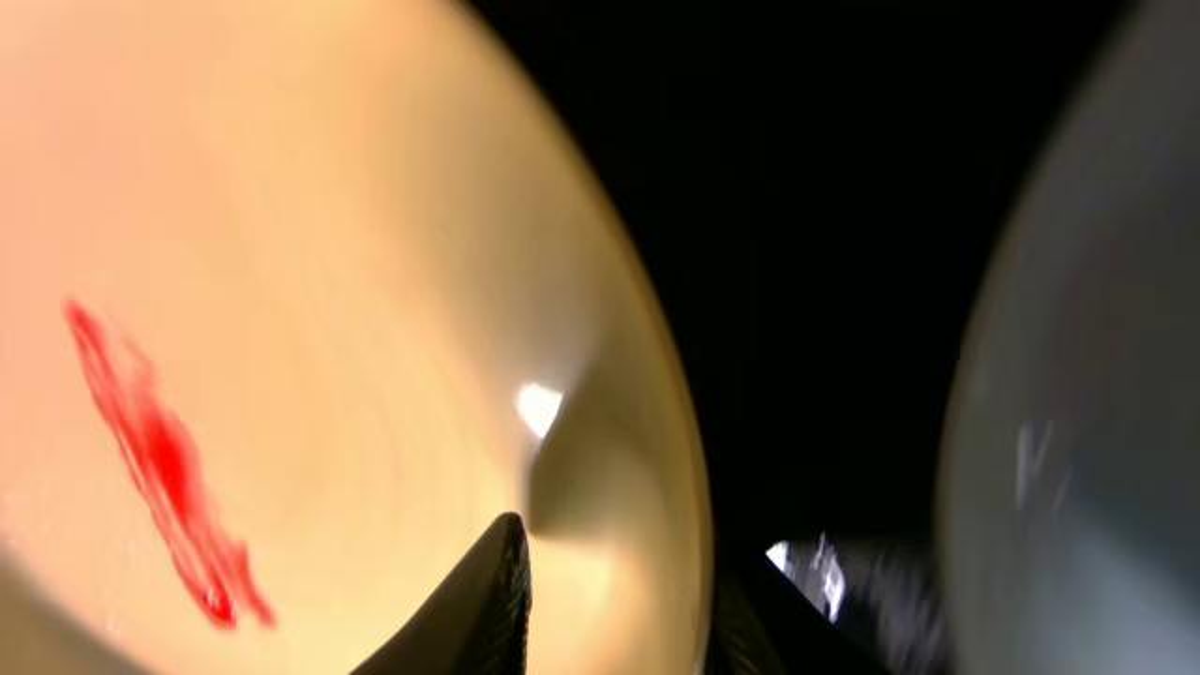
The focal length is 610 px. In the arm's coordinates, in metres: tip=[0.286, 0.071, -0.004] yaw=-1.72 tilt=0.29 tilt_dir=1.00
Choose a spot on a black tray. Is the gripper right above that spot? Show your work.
Black tray: pixel (844, 188)
Going straight down, the gripper lands at: (601, 537)
Error right in the picture ≈ 0.030 m
Error up in the picture ≈ 0.057 m
Picture right, in the arm's axes = (cos(yaw), sin(yaw)) = (cos(-1.72), sin(-1.72)) = (-0.149, -0.989)
Picture up, in the arm's axes = (-sin(yaw), cos(yaw)) = (0.989, -0.149)
Move = error right × picture right + error up × picture up = 0.030 × (-0.149, -0.989) + 0.057 × (0.989, -0.149) = (0.052, -0.038) m
Target = tip + move = (0.286, 0.071) + (0.052, -0.038) = (0.338, 0.033) m
Length of the move = √(0.052² + (-0.038)²) = 0.064 m
Lined up (within 0.02 m)? 0.064 ≥ 0.02, so no
